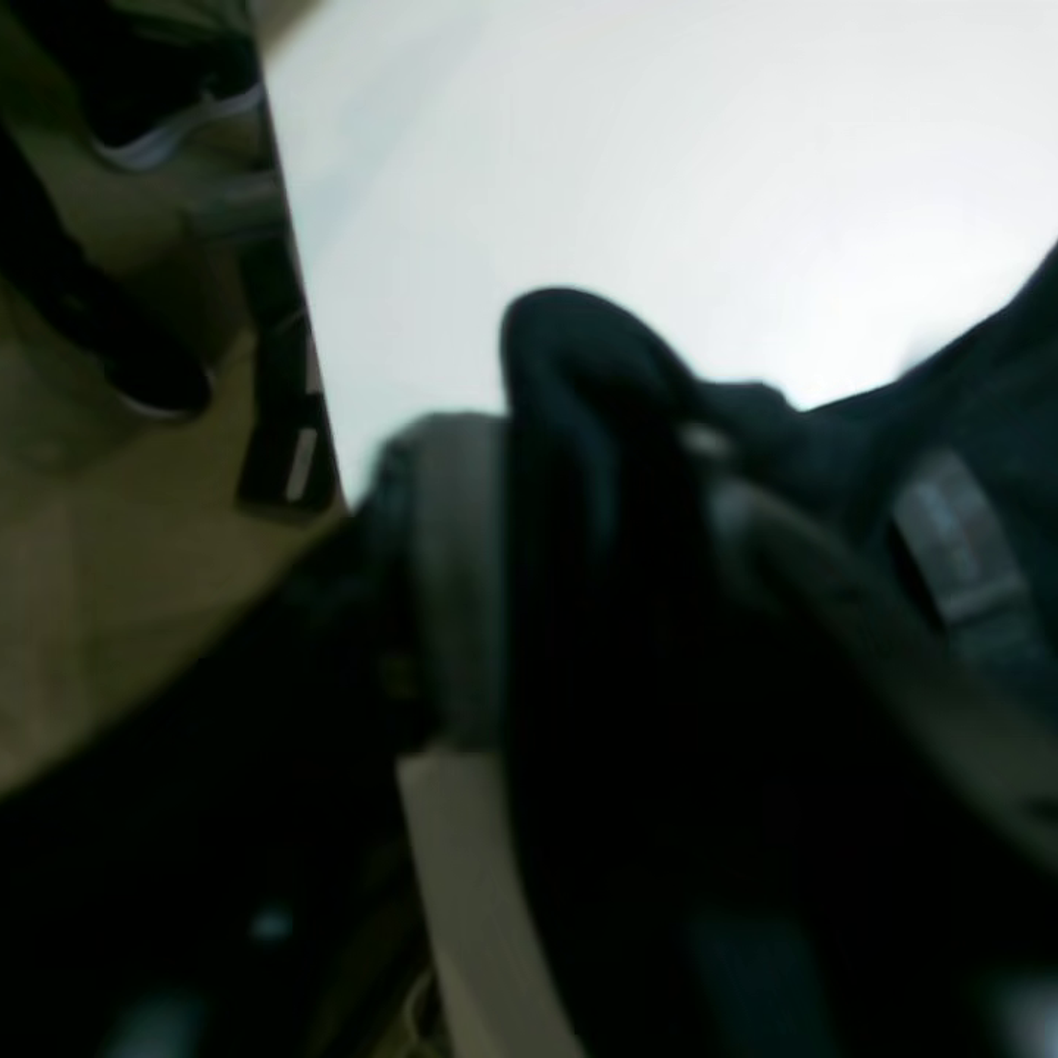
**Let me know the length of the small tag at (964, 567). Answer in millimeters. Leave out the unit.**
46

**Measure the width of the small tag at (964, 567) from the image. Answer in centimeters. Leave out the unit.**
2.0

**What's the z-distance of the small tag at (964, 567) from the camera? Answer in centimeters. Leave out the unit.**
17.0

